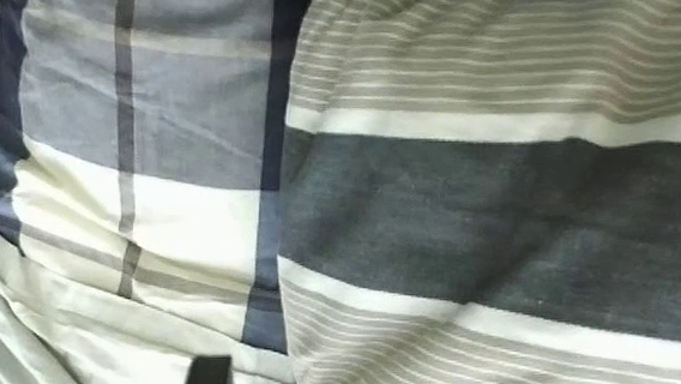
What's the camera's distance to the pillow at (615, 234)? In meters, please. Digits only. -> 0.306
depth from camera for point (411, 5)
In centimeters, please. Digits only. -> 38.0
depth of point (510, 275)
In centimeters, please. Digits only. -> 33.3
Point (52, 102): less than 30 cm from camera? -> no
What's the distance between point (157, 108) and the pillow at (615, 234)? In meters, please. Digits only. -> 0.276
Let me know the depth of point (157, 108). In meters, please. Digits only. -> 0.491
